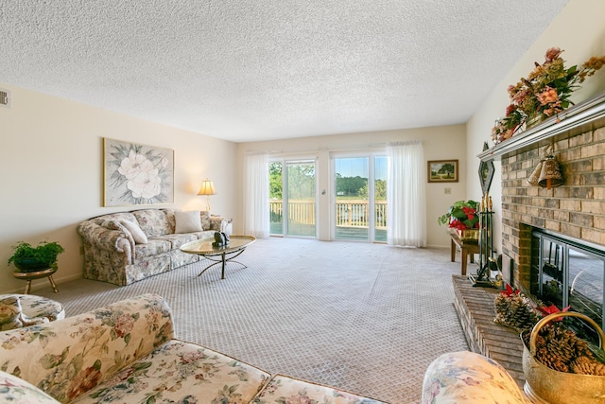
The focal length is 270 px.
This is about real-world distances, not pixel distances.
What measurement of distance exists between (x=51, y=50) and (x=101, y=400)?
2663 millimetres

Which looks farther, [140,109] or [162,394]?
[140,109]

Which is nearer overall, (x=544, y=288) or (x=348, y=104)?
(x=544, y=288)

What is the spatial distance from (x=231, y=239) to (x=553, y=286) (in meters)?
3.51

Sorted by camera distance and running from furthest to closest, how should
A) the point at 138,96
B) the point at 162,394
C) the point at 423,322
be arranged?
the point at 138,96
the point at 423,322
the point at 162,394

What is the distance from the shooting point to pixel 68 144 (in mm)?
3463

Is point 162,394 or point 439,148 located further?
point 439,148

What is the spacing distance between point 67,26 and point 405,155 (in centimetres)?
492

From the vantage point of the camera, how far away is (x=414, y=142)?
5133mm

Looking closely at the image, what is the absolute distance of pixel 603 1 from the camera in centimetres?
140

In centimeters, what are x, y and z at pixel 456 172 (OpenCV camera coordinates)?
(283, -54, 499)

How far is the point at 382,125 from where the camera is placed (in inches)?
194

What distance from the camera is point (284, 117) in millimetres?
4305

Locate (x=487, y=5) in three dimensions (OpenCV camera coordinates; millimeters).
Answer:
(1189, -1265, 1745)

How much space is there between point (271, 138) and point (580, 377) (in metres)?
5.78

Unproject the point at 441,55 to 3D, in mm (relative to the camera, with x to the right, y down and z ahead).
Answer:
(1220, -1282, 2373)

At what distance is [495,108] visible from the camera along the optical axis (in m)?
3.11

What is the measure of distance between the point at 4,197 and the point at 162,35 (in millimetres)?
2657

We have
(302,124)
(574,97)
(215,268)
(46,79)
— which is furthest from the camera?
(302,124)

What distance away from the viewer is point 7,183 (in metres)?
2.95

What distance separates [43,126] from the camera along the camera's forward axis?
3227 millimetres

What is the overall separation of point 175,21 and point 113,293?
110 inches

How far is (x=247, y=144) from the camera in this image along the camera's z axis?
6555 millimetres
